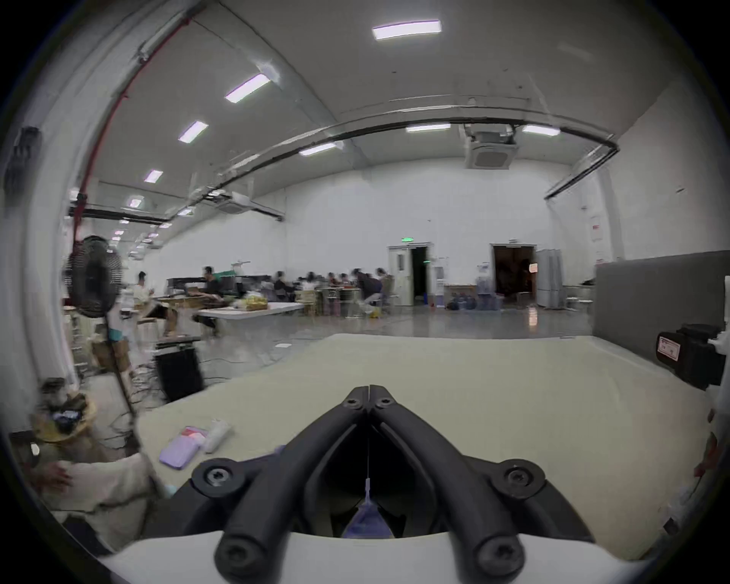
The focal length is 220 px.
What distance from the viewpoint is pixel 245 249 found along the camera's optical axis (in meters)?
9.377

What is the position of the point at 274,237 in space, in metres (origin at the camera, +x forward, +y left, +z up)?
(8.883, 4.017, 2.439)

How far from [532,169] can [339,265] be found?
8220 millimetres

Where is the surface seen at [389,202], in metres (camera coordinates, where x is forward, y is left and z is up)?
(7.268, -0.847, 3.206)

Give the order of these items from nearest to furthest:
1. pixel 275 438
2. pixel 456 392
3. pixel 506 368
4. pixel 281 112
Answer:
pixel 275 438
pixel 456 392
pixel 506 368
pixel 281 112

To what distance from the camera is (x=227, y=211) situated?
18.426ft

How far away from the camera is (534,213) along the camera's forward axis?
18.445ft

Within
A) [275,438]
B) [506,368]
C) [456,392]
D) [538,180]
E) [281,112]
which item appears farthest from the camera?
[538,180]

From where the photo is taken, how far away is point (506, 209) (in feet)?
19.610

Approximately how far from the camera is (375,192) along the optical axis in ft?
24.234

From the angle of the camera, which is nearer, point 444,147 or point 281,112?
point 281,112

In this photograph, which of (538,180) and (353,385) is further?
(538,180)

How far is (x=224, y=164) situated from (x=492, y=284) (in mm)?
9665

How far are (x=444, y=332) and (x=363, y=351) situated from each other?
9.514ft

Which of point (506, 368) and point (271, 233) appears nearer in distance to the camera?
point (506, 368)

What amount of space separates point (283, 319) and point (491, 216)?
7.113 metres

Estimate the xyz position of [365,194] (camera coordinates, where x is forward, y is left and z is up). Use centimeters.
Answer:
(752.3, 0.6, 366.9)

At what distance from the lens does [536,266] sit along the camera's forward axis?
219.55 inches

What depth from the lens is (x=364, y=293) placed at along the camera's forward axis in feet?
16.932

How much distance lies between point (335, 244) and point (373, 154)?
11.904 ft

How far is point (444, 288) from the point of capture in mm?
6566

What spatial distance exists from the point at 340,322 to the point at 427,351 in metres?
3.720

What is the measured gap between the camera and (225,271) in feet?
31.873
